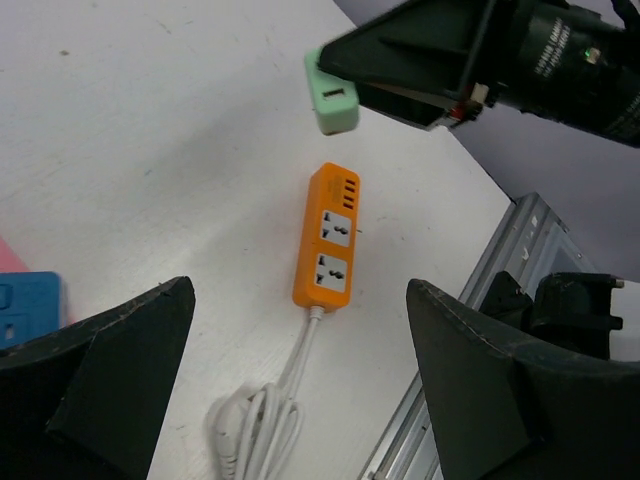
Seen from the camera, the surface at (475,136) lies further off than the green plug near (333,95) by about four hundred twenty-six millimetres.
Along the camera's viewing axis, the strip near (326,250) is three hundred ninety-three millimetres out.
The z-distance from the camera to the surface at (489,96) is two hundred ten millimetres.
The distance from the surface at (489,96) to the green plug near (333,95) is eighty-four millimetres.
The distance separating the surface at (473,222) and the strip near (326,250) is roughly two hundred seventy-eight millimetres.
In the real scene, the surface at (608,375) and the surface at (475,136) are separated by six hundred seventy-two millimetres, point to point.
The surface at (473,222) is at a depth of five hundred sixty-two millimetres.
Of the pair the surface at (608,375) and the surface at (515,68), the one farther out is the surface at (515,68).
